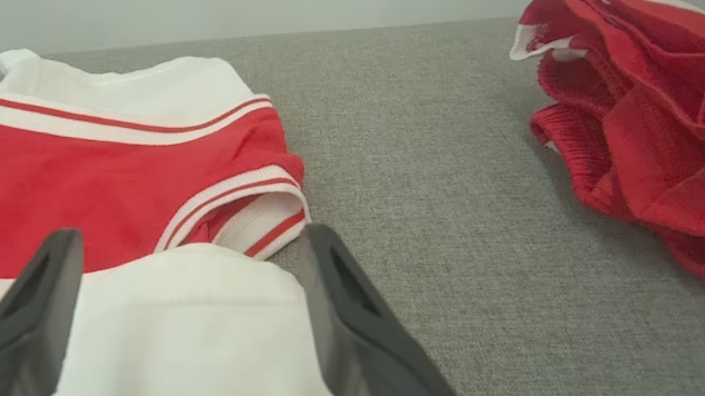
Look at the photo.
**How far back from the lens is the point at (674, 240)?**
0.22 meters

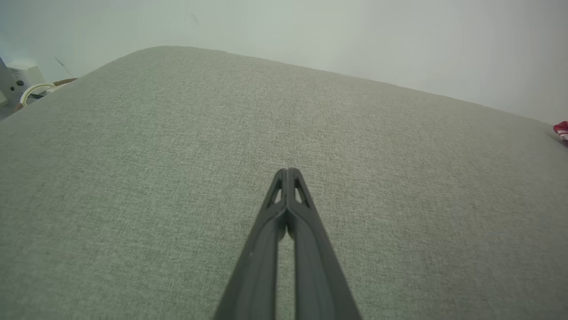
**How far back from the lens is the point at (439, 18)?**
0.49 meters

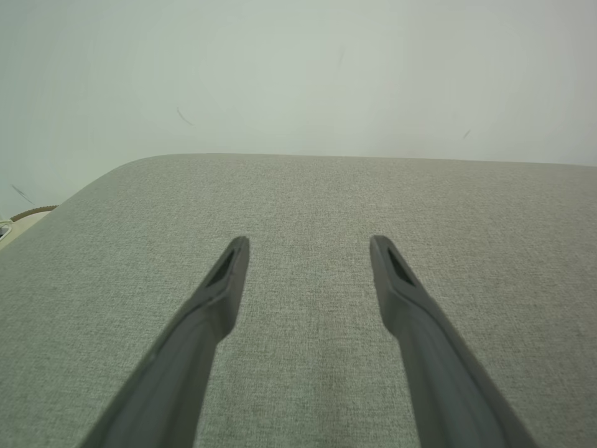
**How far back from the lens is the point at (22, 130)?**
0.63 meters

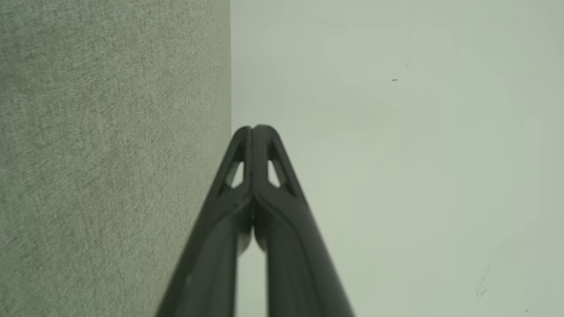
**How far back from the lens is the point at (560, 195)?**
0.39 meters

